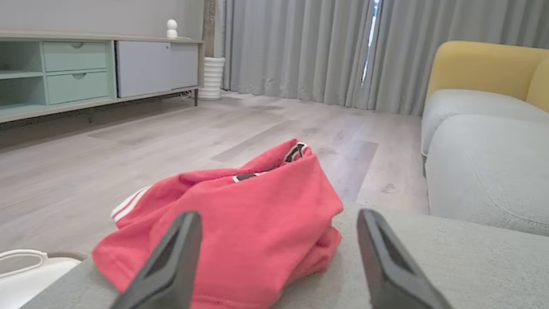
Please compare the spot at (543, 110) and the TV cabinet at pixel (5, 74) and say which is nearer to the camera.
(A) the TV cabinet at pixel (5, 74)
(B) the spot at (543, 110)
A
What's the z-distance of the spot at (118, 74) from the camera?
(A) 1.8 feet
(B) 3.6 feet
(C) 14.7 feet
(D) 7.3 feet
D
Give the depth of the spot at (124, 14) relative to the camera.
(A) 17.3 feet
(B) 33.8 feet
(C) 66.1 feet
(D) 8.9 feet
D
does the spot at (199, 42) sit closer to the lens than the spot at (38, 174) does
(A) Yes
(B) No
B
the depth at the spot at (146, 14)?
(A) 9.6 feet
(B) 19.5 feet
(C) 2.3 feet
(D) 4.7 feet
A
How far is the spot at (434, 30) from where the picture was taken?
(A) 47.4 feet
(B) 5.5 feet
(C) 23.1 feet
(D) 11.2 feet
D
